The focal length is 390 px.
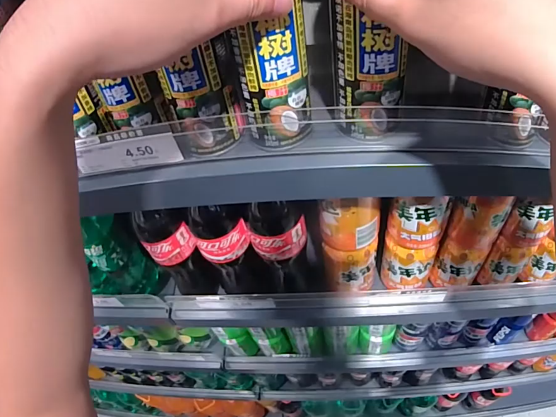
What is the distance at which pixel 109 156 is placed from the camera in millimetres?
295

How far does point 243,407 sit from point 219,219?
1.01 m

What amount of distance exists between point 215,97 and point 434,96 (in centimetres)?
18.8

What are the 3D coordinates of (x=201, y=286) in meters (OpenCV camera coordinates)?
(-0.103, 0.101, 0.503)

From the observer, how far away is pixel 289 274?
1.555ft

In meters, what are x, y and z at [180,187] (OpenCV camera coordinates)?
(-0.078, -0.018, 0.305)

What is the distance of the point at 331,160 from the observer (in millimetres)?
284

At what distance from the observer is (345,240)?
392mm

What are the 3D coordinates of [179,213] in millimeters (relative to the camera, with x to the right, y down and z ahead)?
(-106, 4, 407)

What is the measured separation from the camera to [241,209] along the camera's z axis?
0.40 meters

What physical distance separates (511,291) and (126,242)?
52.9cm

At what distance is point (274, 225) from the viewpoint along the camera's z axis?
0.40 m

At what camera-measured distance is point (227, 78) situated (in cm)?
26.5

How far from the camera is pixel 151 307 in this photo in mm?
538

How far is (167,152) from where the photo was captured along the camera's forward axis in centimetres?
28.9
